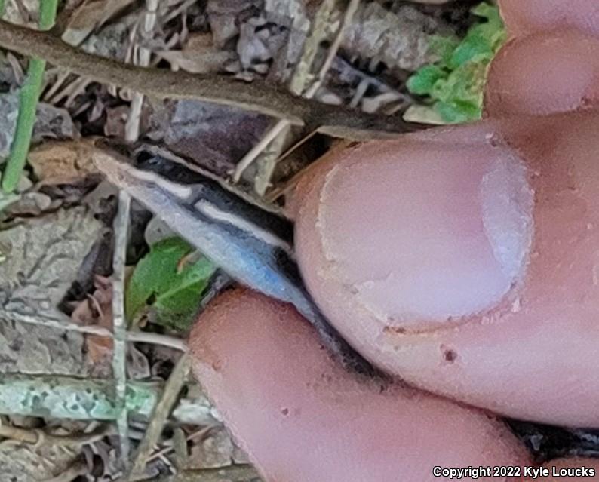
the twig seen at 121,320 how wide My estimate is 1 millimeter.
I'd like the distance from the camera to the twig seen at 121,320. Somewhere near 131 millimeters.
